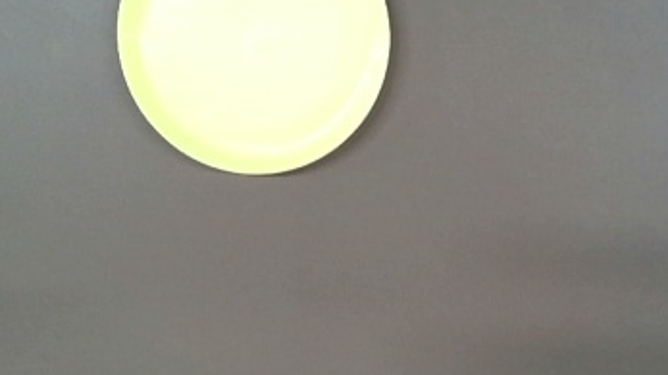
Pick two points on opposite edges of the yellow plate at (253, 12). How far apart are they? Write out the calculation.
Physical span ≈ 18.7 cm
Edge pixels: (118, 35), (389, 35)
Span in the image = 389 - 118 = 271 px
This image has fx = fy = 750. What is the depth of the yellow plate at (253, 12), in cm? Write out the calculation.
Distance = focal length × physical span / span in the image = 750 × 18.7 / 271 = 51.8 cm
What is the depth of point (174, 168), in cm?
54.2
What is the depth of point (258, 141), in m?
0.530
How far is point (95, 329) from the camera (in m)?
0.564
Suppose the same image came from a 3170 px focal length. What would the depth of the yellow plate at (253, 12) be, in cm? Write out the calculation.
Distance = focal length × physical span / span in the image = 3170 × 18.7 / 271 = 218.7 cm
